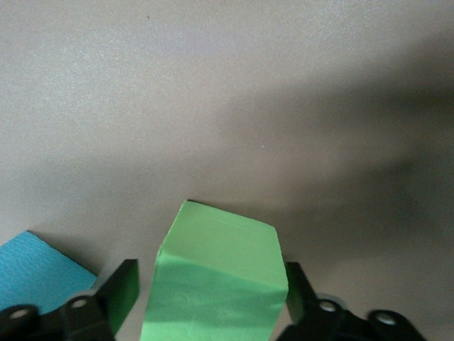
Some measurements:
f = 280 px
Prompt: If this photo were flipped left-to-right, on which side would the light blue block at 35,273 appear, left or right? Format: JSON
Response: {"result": "right"}

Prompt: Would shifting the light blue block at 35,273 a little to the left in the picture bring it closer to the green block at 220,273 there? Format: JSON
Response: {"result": "no"}

